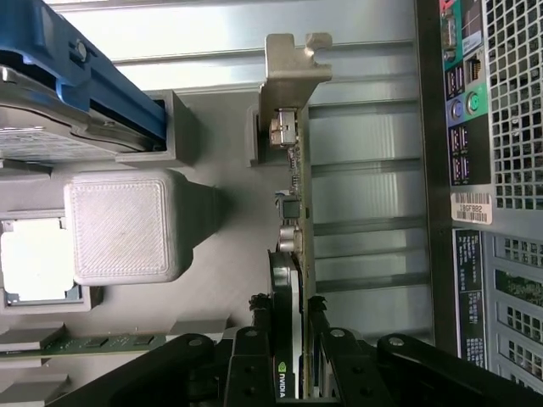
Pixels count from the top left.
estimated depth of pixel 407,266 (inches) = 9.0
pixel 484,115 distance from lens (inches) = 6.9
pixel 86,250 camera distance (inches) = 3.1
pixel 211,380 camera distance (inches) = 3.9
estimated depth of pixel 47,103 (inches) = 3.6
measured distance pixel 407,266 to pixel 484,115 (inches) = 4.2
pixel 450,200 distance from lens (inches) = 8.3
